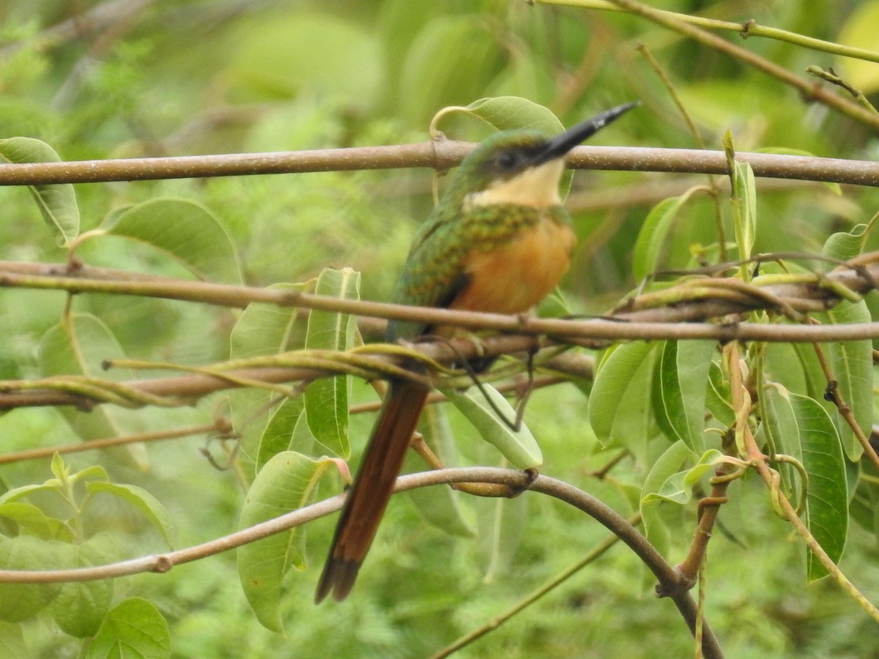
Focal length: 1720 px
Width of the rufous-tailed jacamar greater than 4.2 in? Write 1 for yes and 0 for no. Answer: 0
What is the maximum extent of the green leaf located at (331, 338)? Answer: Around 2.6 in.
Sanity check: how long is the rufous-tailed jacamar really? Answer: Around 8.8 in.
